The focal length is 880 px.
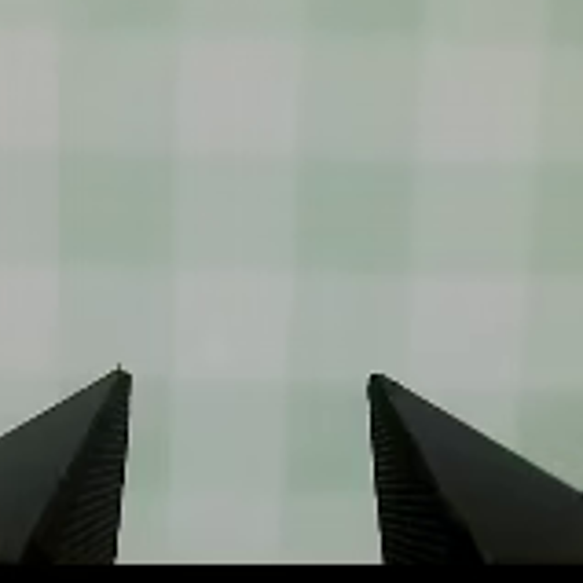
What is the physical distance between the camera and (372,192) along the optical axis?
0.296 meters

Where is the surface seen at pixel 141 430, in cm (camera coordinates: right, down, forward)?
(-5.2, 4.9, 30.6)

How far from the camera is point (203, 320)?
301 millimetres

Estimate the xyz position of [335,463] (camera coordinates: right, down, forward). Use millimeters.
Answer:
(15, 60, 309)

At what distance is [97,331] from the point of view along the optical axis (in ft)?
0.988

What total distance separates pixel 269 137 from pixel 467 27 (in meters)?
0.074

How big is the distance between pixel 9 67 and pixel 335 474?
0.178 metres

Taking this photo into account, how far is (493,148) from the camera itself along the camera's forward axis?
0.967ft

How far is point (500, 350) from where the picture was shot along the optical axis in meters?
0.304

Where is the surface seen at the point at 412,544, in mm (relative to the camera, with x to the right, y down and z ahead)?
(13, 28, 99)

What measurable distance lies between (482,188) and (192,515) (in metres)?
0.151

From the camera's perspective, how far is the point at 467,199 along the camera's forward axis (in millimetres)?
297

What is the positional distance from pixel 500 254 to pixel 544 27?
0.076 m

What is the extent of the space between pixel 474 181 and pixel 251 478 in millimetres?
128

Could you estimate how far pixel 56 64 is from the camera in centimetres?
28.8

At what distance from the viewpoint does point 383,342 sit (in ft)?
0.995

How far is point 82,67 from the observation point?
28.9 cm
